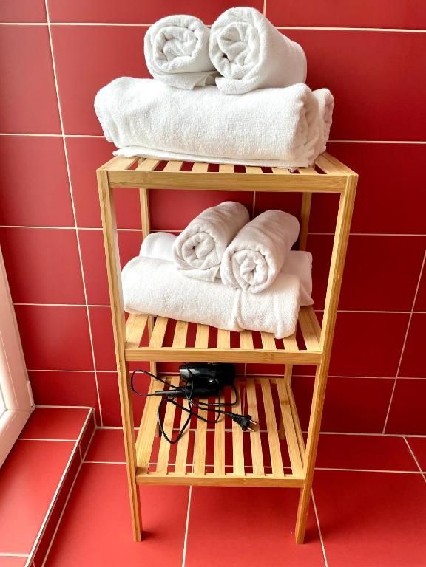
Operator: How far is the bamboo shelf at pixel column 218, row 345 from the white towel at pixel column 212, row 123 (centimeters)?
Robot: 35.5 cm
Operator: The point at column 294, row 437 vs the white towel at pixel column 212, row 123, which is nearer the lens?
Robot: The white towel at pixel column 212, row 123
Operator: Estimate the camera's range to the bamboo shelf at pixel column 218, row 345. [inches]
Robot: 41.0 in
